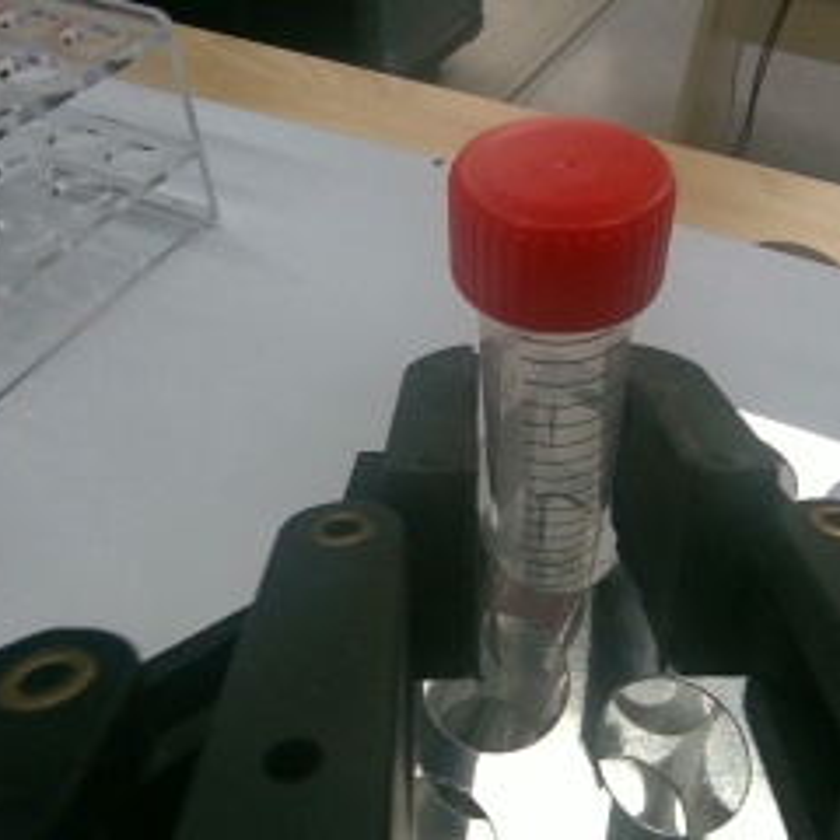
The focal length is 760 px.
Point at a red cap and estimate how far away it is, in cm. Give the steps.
Pixel: (561, 183)
Endpoints: (449, 224), (670, 224)
Apparent size = 670 - 449 = 221 px
Real size ≈ 1.8 cm
Depth = focal length × real size / apparent size = 760 × 1.8 / 221 = 6.2 cm
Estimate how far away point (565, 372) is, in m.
0.07
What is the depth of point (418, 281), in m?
0.27
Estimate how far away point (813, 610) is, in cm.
6.2
